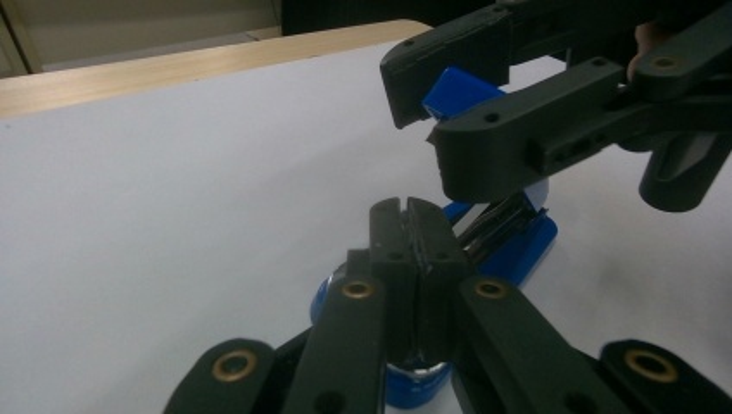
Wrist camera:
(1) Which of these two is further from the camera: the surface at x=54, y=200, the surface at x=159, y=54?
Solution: the surface at x=159, y=54
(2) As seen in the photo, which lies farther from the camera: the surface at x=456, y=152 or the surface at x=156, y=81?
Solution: the surface at x=156, y=81
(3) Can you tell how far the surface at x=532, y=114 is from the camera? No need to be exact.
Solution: around 73 millimetres
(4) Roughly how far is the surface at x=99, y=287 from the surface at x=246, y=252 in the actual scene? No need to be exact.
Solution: around 54 millimetres
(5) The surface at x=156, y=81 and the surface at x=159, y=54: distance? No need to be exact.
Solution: around 1234 millimetres
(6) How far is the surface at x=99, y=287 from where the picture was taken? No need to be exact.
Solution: around 139 millimetres
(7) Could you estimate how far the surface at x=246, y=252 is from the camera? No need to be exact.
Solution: around 163 millimetres
